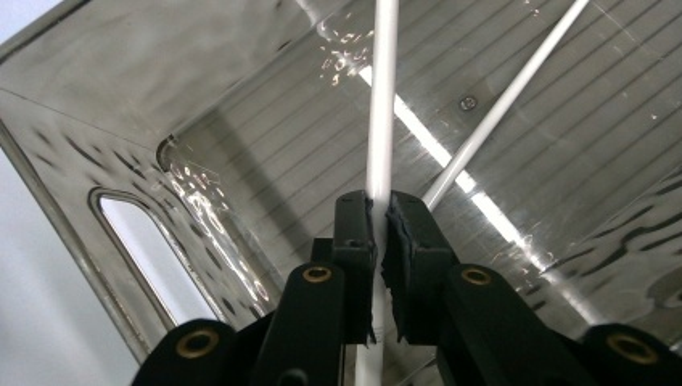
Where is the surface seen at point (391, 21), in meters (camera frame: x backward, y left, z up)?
(-0.100, -0.015, 0.049)

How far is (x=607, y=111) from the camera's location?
149 mm

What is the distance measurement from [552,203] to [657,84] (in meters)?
0.069

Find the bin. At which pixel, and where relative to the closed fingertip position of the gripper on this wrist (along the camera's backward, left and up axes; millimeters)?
(121, 97), offset (-15, 89, 42)

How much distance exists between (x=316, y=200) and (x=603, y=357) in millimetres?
118

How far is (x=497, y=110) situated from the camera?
0.152 metres

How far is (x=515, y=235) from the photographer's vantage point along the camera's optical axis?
0.147 metres

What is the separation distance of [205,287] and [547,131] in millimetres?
154

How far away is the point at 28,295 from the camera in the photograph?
0.540ft

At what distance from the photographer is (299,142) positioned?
0.160m

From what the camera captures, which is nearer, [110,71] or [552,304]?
[110,71]

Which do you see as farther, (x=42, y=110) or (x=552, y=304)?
(x=552, y=304)

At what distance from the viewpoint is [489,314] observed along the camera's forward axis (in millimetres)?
58

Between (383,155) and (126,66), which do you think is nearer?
(383,155)

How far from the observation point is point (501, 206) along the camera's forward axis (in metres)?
0.148

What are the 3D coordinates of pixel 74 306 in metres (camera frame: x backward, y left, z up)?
(-0.162, 0.124, -0.053)

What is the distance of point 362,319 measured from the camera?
0.239ft

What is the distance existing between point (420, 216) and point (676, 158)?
135 millimetres
